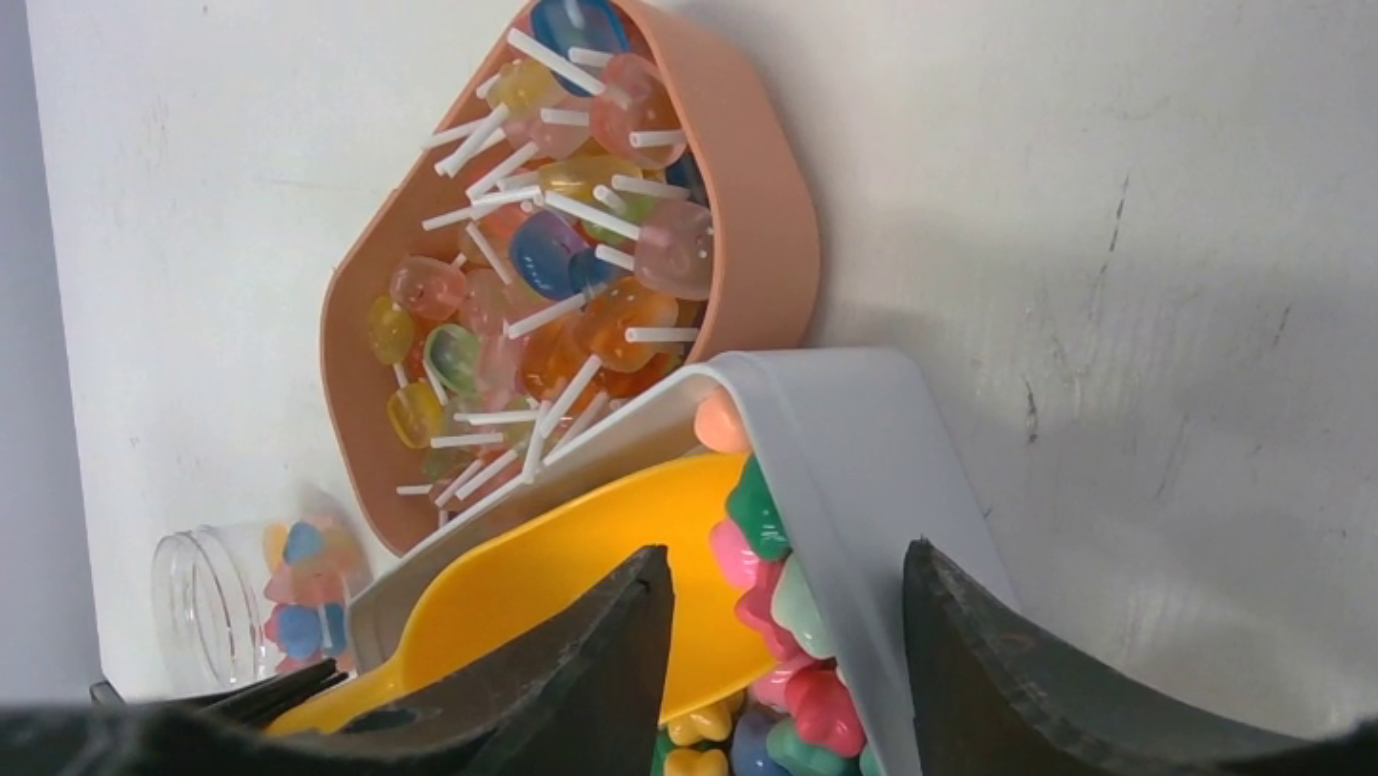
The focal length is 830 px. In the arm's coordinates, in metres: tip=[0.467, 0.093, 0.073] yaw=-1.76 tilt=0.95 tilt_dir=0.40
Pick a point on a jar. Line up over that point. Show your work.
Jar: pixel (254, 582)
Going straight down, the gripper lands at: (792, 561)
Offset right in the picture ≈ -0.307 m
Offset up in the picture ≈ -0.062 m
Picture right, in the arm's axes = (cos(yaw), sin(yaw)) = (cos(-1.76), sin(-1.76)) = (-0.188, -0.982)
Picture up, in the arm's axes = (-sin(yaw), cos(yaw)) = (0.982, -0.188)
Move = offset right × picture right + offset up × picture up = -0.307 × (-0.188, -0.982) + (-0.062) × (0.982, -0.188) = (-0.003, 0.313) m
Target = tip + move = (0.467, 0.093) + (-0.003, 0.313) = (0.464, 0.406) m
Length of the move = √((-0.003)² + 0.313²) = 0.313 m
Lined up before moving (within 0.02 m)? 0.313 ≥ 0.02, so no
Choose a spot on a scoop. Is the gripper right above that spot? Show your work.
Scoop: pixel (519, 580)
Going straight down, the gripper lands at: (792, 561)
Offset right in the picture ≈ -0.092 m
Offset up in the picture ≈ -0.021 m
Picture right, in the arm's axes = (cos(yaw), sin(yaw)) = (cos(-1.76), sin(-1.76)) = (-0.188, -0.982)
Picture up, in the arm's axes = (-sin(yaw), cos(yaw)) = (0.982, -0.188)
Move = offset right × picture right + offset up × picture up = -0.092 × (-0.188, -0.982) + (-0.021) × (0.982, -0.188) = (-0.003, 0.094) m
Target = tip + move = (0.467, 0.093) + (-0.003, 0.094) = (0.464, 0.187) m
Length of the move = √((-0.003)² + 0.094²) = 0.094 m
Lined up (within 0.02 m)? 0.094 ≥ 0.02, so no
